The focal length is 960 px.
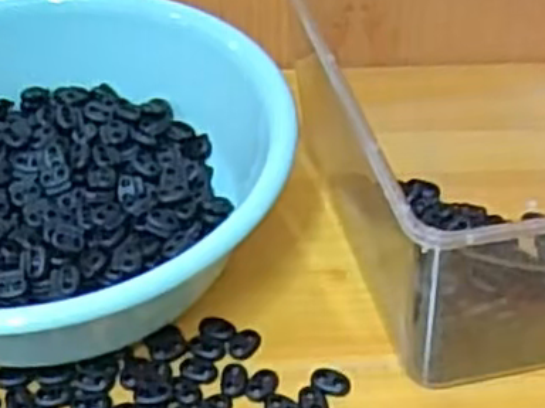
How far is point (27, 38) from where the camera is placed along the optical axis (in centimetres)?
61.9

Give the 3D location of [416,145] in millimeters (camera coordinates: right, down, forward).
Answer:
(100, -41, 672)

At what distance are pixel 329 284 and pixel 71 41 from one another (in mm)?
235

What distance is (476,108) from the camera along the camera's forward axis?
0.701 m

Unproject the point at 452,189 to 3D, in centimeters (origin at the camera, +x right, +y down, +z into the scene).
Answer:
(12.0, -1.0, 64.3)

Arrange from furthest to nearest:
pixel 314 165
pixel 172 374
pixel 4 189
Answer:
pixel 314 165 → pixel 4 189 → pixel 172 374

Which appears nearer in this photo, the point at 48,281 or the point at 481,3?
the point at 48,281

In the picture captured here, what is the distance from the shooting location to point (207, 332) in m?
0.552

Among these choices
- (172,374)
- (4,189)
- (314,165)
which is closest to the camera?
(172,374)

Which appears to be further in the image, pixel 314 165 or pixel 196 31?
pixel 314 165

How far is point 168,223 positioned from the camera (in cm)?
58.3

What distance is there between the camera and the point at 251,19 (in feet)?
2.247

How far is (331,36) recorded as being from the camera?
696 millimetres

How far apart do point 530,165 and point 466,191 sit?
5.3 cm

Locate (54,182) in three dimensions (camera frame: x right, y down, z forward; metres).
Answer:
(-0.135, -0.014, 0.592)

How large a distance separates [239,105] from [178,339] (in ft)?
0.472

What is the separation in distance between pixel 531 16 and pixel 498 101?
0.215 feet

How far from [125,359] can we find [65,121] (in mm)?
175

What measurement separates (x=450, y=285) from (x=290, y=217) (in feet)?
0.490

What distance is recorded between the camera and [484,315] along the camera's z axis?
0.487 meters

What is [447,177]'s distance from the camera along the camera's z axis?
652mm

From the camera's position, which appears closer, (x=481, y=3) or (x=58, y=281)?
(x=58, y=281)

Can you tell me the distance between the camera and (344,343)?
55.0cm
